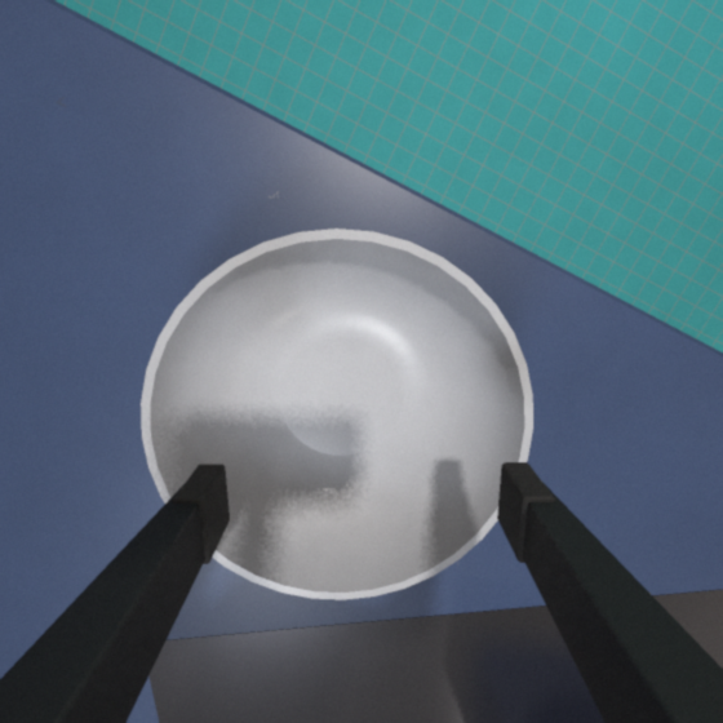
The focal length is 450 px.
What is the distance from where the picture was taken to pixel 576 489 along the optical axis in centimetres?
21.3

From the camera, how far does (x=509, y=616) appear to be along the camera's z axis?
8.93 inches

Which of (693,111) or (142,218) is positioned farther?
(693,111)

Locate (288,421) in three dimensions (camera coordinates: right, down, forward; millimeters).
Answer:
(-31, 26, 196)

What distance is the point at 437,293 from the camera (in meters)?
0.166

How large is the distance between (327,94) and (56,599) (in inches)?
29.64

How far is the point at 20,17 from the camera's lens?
0.534 ft

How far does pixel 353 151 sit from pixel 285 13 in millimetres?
223

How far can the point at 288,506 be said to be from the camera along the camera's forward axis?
193 millimetres

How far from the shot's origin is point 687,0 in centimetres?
72.0

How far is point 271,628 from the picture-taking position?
22.4 centimetres

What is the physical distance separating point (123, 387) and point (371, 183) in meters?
0.134

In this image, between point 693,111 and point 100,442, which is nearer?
point 100,442

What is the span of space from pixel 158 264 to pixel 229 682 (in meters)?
0.207

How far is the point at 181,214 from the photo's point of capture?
0.590 ft

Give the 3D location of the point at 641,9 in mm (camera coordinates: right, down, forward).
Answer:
(443, -558, 720)

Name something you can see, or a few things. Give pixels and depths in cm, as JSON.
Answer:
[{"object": "bowl", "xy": [340, 411], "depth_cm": 19.6}]
